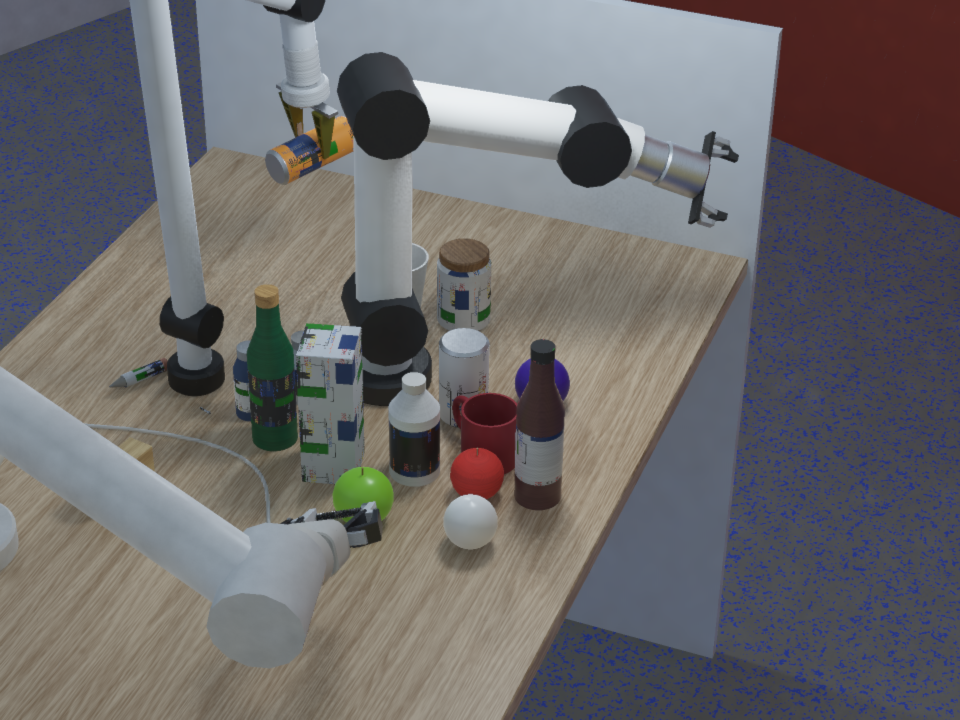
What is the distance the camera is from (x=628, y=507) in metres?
3.373

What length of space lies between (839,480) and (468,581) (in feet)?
5.405

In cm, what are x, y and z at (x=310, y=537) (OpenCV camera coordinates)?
(-17.8, 18.7, 210.9)

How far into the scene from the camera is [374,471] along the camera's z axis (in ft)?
8.137

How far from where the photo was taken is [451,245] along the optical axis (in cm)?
281.7

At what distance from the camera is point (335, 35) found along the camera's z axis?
308.0 centimetres

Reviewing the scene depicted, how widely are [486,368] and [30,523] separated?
61.4cm

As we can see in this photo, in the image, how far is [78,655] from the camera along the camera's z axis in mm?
2302

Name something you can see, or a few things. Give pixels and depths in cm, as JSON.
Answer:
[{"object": "bottle", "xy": [414, 433], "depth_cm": 251.4}]

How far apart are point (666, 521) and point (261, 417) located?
99.0cm

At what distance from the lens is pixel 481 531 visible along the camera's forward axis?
2426mm

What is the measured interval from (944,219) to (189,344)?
253.2 cm

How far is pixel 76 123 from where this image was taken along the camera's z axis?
5.048 metres

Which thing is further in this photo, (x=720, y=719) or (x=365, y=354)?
(x=720, y=719)

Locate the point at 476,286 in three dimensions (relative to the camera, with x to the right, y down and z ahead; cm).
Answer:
(-0.5, -10.3, 280.0)

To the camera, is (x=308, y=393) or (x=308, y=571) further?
(x=308, y=393)

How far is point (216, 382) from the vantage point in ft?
8.916

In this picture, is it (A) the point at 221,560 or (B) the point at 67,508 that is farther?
(B) the point at 67,508
